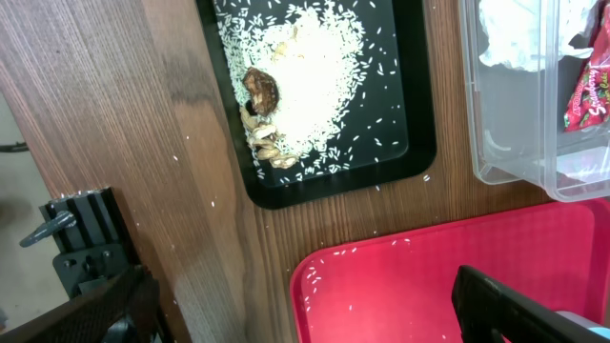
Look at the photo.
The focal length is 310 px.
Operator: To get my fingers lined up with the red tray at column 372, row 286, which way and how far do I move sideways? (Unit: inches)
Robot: 3.2 in to the right to line up with the red tray at column 372, row 286.
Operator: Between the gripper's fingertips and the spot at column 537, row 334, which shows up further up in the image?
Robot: The gripper's fingertips are further up in the image.
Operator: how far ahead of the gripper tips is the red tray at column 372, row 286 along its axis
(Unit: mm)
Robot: 209 mm more.
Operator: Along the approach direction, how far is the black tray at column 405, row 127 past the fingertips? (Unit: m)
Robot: About 0.252 m.
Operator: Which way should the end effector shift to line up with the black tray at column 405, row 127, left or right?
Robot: Easy: right.
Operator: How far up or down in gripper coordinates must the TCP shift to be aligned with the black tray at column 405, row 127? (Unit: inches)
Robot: For the arm to point straight at the black tray at column 405, row 127, its up/down shift in the tool frame is 1.2 in down.
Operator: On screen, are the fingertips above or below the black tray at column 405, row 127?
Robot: In the frame, the fingertips are below the black tray at column 405, row 127.
